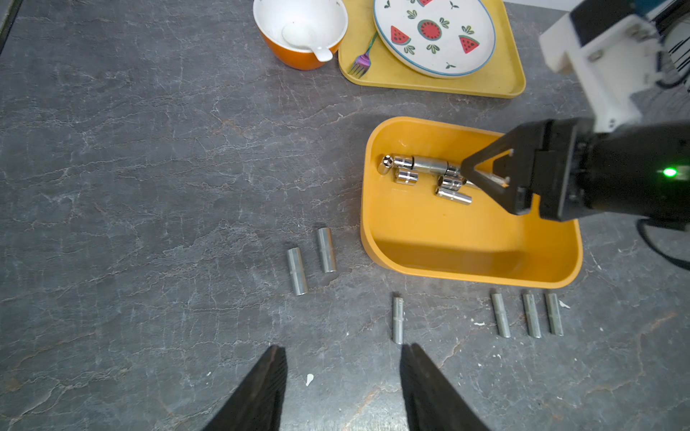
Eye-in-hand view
the short socket at (406, 177) lateral offset: 8 cm right
the short socket at (406, 177) depth estimate: 31 cm
